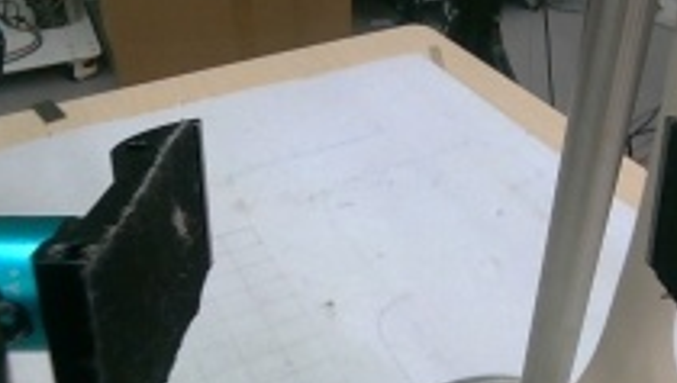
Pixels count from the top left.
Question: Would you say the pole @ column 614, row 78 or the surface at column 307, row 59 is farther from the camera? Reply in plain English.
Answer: The surface at column 307, row 59 sits farther back.

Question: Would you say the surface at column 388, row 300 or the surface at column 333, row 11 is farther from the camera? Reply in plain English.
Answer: The surface at column 333, row 11 sits farther back.

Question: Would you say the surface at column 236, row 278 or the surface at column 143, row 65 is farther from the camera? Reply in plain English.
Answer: The surface at column 143, row 65 sits farther back.

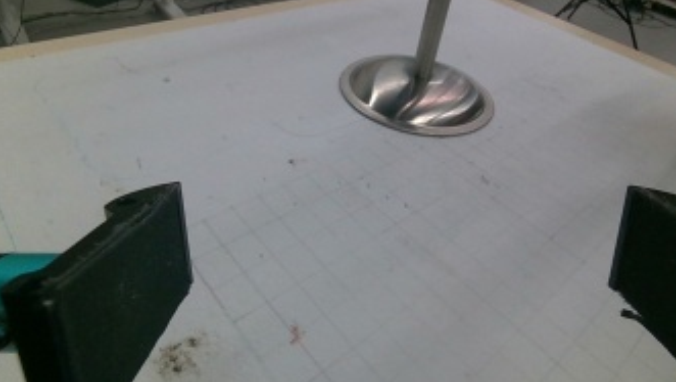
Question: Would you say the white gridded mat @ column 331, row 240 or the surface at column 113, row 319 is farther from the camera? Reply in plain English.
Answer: The white gridded mat @ column 331, row 240 sits farther back.

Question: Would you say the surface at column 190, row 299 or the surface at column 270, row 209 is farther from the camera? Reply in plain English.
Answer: The surface at column 270, row 209 sits farther back.

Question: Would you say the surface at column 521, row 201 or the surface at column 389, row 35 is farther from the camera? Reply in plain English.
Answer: The surface at column 389, row 35 sits farther back.

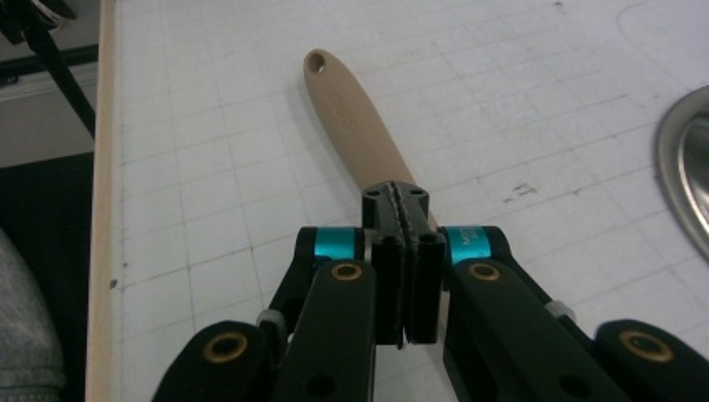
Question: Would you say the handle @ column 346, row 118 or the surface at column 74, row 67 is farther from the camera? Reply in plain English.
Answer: The surface at column 74, row 67 sits farther back.

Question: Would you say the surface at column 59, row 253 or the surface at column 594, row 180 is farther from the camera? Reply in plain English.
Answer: The surface at column 59, row 253 sits farther back.

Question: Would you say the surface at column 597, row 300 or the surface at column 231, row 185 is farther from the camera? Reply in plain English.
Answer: The surface at column 231, row 185 sits farther back.

